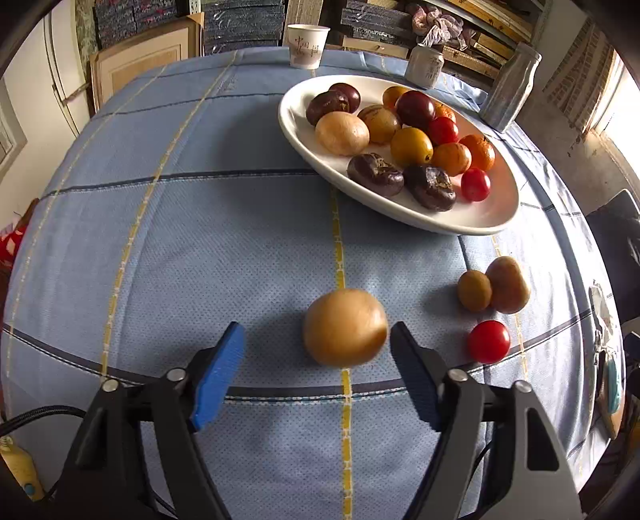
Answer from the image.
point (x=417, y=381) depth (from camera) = 0.08 metres
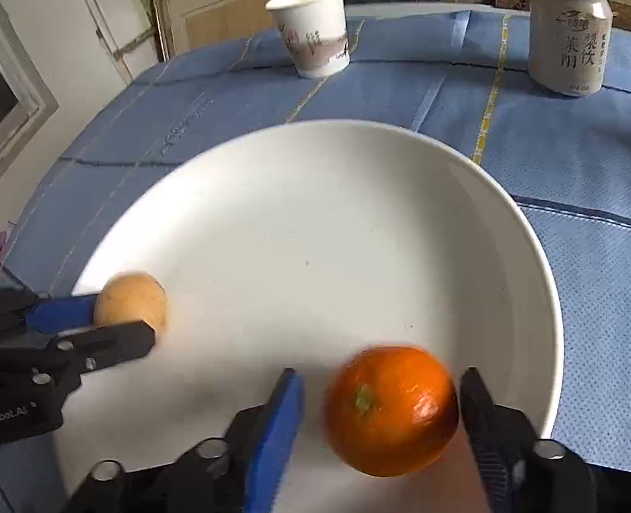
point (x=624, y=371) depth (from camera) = 0.12 metres
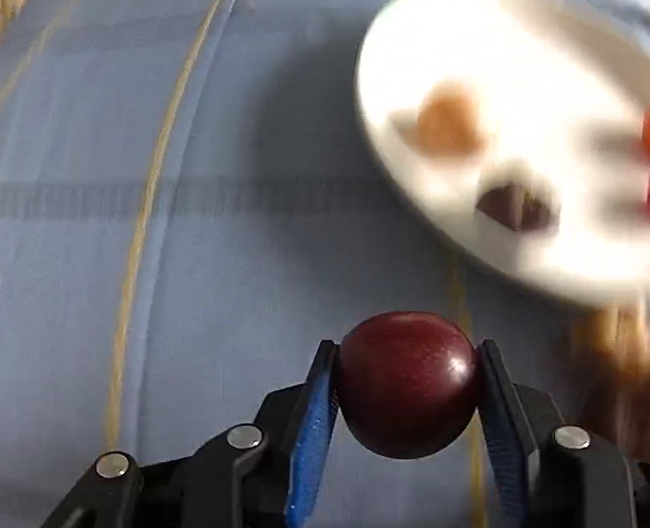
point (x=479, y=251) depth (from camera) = 0.17 metres
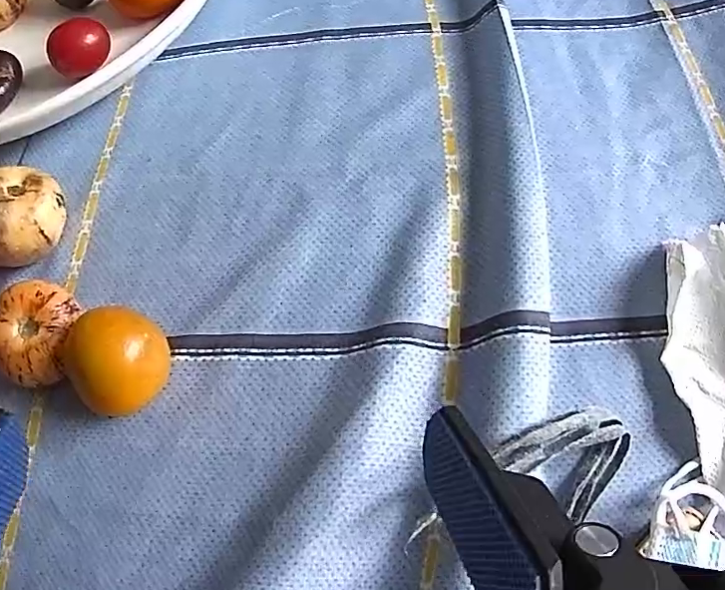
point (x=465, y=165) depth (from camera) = 0.25 metres
